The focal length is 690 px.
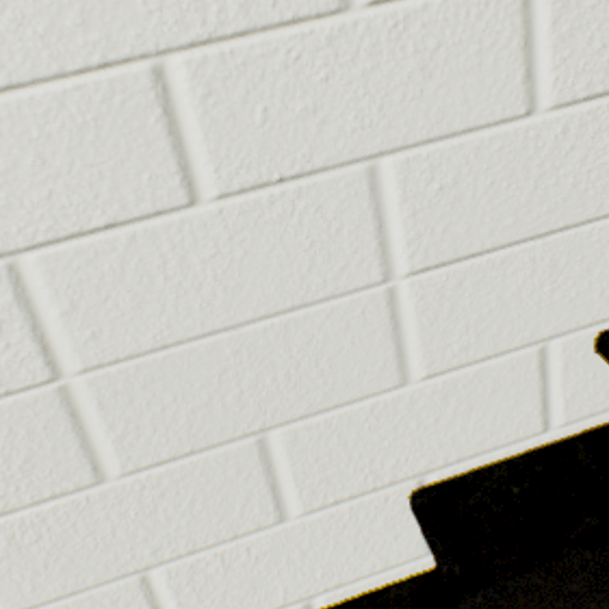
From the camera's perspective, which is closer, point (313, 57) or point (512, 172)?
point (313, 57)

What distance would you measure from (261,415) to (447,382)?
0.25 metres

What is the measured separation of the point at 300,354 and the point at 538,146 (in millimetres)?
385

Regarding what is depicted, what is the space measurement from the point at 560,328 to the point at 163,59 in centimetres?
64

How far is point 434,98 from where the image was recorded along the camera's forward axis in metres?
0.74

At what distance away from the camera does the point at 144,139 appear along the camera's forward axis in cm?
69

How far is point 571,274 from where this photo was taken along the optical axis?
0.92 meters

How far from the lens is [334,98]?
714 millimetres

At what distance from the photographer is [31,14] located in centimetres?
60

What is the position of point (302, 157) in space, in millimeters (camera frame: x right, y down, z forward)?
(-2, -165, 742)

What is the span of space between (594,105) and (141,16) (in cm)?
53

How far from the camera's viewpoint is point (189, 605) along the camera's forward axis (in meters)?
1.07

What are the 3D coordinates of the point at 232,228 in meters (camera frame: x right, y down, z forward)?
(-0.08, -0.09, 0.77)

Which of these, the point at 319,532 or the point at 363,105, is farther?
the point at 319,532

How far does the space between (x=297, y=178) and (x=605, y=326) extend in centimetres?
51

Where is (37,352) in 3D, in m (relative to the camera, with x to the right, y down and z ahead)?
(-0.30, 0.05, 0.80)

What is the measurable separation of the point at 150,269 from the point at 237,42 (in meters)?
0.27

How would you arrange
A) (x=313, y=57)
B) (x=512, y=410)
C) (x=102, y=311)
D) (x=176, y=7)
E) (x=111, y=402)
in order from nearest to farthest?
(x=176, y=7)
(x=313, y=57)
(x=102, y=311)
(x=111, y=402)
(x=512, y=410)

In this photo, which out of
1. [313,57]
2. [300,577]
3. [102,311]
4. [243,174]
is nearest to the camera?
[313,57]

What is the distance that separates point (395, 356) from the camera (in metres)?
0.92

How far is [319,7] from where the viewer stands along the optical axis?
658mm

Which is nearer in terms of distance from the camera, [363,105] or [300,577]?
[363,105]

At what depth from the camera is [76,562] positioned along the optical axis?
0.98 m
